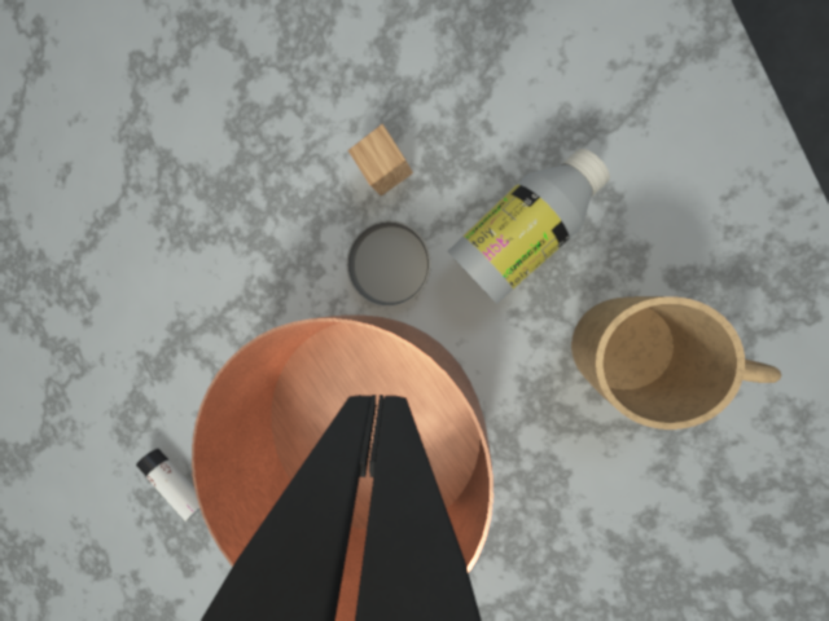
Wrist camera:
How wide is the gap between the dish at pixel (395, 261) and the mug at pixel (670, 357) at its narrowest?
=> 0.12 m.
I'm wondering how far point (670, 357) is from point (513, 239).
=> 0.15 m.
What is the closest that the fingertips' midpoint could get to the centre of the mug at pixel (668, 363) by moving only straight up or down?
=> 0.14 m.
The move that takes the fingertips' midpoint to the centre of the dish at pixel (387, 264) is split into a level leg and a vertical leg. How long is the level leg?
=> 0.07 m.
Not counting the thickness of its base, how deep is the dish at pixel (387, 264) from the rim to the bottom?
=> 0.01 m.
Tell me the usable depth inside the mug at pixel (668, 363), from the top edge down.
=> 0.06 m.
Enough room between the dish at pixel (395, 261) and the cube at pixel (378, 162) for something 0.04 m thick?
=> No.
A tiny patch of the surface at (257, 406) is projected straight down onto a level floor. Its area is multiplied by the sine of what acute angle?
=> 6 degrees.
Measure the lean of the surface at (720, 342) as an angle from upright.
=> 0 degrees.
